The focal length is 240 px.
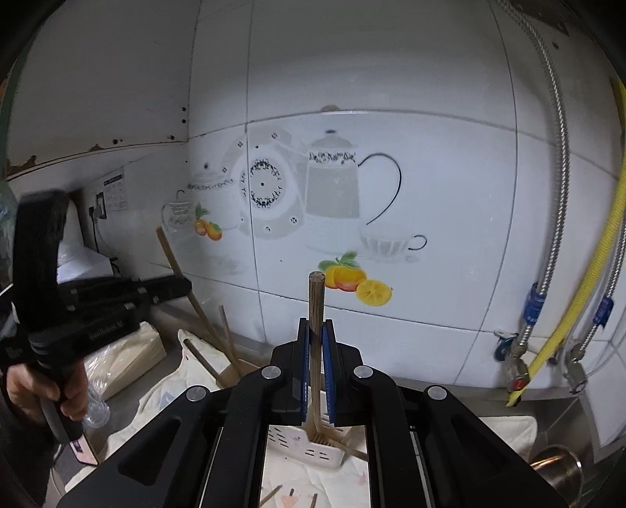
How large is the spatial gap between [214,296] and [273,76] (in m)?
0.383

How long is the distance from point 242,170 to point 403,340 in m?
0.323

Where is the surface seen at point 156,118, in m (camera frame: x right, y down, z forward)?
(-0.229, -0.217, 0.249)

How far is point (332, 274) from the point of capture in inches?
12.26

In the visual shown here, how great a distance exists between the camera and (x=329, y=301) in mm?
329

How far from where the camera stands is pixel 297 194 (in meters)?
0.286

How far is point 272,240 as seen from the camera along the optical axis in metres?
0.326

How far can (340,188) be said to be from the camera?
0.863 feet

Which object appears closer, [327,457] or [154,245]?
[327,457]

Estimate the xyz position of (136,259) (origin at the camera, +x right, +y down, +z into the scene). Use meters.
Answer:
(-0.475, -0.017, 0.526)

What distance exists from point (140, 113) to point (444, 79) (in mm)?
385

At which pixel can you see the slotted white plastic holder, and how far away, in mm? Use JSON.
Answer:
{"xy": [313, 449], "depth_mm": 250}

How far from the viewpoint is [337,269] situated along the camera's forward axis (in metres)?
0.305

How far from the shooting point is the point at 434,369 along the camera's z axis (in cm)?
30.3

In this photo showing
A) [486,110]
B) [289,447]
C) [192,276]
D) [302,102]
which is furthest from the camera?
[192,276]

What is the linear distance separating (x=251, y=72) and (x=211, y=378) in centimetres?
54.8

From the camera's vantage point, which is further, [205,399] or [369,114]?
[369,114]

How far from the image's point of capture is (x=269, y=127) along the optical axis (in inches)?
10.41
